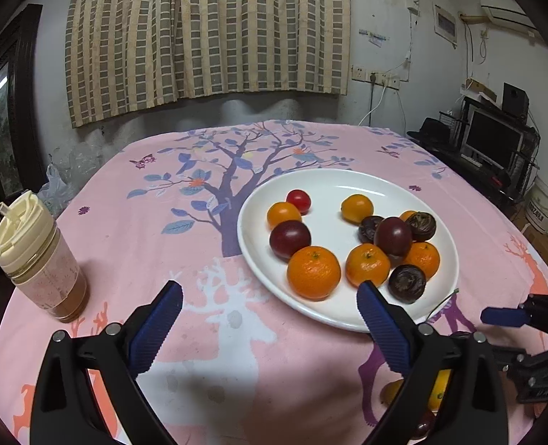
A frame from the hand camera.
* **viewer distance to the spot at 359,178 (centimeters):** 31.9
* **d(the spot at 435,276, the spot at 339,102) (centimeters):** 110.8
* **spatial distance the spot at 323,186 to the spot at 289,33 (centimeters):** 93.2
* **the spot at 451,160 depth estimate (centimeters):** 86.3
